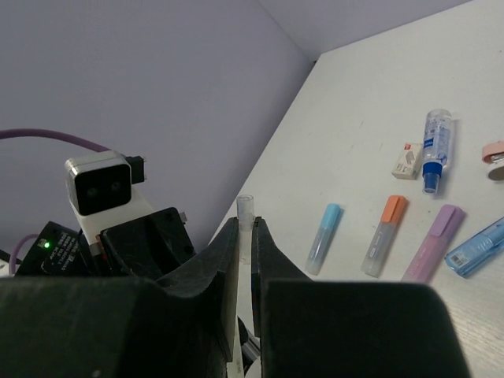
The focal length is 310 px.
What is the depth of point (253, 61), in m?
0.85
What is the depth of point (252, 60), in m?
0.85
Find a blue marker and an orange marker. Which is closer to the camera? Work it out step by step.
Blue marker: at (465, 260), depth: about 32.3 cm
Orange marker: at (376, 253), depth: about 41.1 cm
Comparison: 32.3 < 41.1
Closer: blue marker
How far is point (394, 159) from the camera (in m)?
0.48
